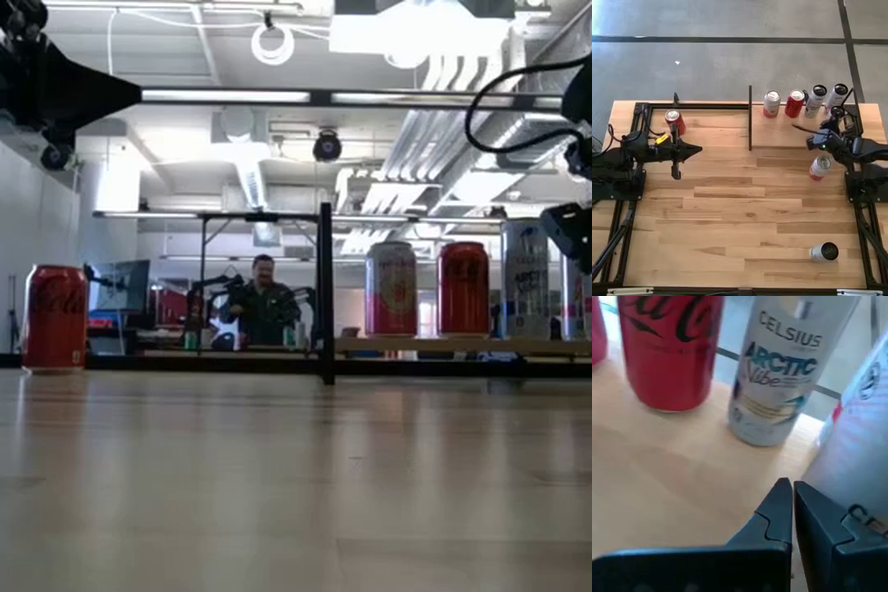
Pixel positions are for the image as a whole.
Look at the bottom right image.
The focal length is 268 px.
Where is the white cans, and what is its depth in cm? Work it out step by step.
Pixel: (776, 371)
Opposite edges: (744, 339), (819, 378)
Apparent size = sqrt((819 - 744)^2 + (378 - 339)^2) = 85 px
Physical size ≈ 5.3 cm
Distance = focal length * physical size / apparent size = 268 * 5.3 / 85 = 16.7 cm
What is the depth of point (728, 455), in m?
0.209
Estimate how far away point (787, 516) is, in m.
0.072
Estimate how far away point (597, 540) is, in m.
0.152
